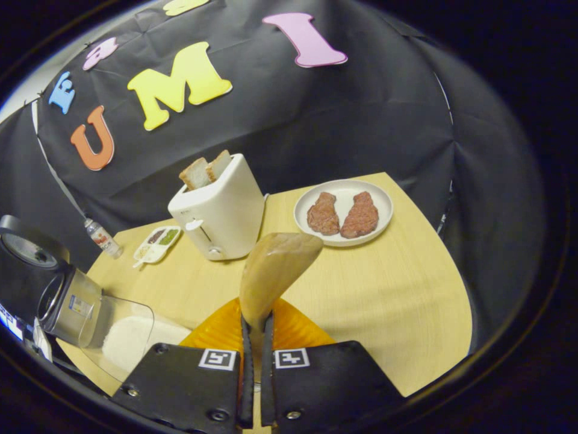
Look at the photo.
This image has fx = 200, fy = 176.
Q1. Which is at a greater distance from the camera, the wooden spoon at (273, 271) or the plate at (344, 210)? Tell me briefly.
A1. The plate is deeper.

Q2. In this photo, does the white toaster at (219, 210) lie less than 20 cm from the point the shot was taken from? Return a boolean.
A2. false

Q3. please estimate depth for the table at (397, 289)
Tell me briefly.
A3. About 23.6 cm.

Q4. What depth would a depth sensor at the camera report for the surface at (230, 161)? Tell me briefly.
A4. It's 41.8 cm away.

